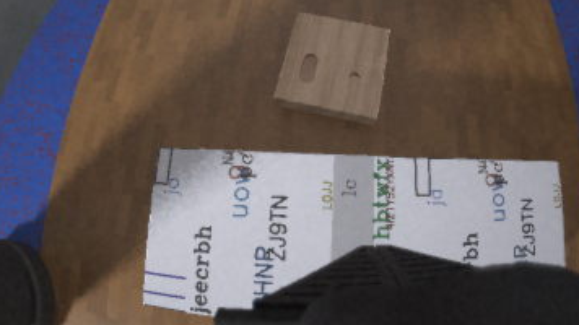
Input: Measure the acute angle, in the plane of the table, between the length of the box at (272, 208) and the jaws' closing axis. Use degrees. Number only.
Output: 3
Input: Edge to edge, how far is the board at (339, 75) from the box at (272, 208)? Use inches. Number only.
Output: 1.6
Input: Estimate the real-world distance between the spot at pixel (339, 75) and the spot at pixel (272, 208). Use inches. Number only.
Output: 4.7
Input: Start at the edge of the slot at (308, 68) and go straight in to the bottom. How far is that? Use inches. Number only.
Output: 0.2
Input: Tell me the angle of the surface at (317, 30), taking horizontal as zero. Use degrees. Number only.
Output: 0
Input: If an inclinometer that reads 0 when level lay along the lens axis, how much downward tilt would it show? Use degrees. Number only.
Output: 75
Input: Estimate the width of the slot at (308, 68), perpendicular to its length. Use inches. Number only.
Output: 0.4
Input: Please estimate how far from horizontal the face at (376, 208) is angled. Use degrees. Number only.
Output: 0
